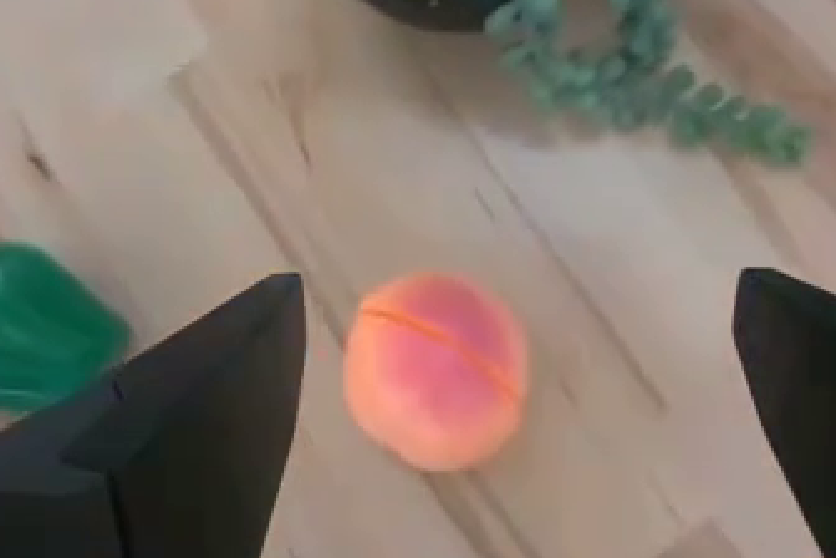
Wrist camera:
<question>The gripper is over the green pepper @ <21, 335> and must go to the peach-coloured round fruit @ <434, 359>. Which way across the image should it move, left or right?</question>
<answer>Right.</answer>
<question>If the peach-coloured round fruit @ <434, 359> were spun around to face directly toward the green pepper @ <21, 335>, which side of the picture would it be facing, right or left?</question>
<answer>Left.</answer>
